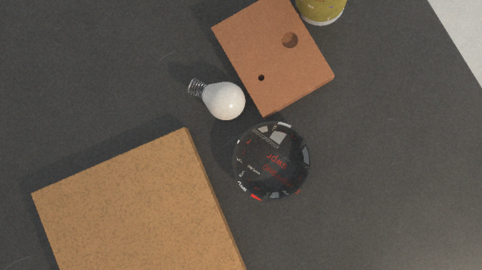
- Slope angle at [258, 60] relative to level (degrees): 0°
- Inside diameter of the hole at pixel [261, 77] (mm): 7 mm
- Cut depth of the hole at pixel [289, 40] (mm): 7 mm
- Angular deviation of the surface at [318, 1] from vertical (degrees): 0°
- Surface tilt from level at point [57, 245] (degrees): 0°
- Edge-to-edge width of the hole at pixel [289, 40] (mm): 17 mm
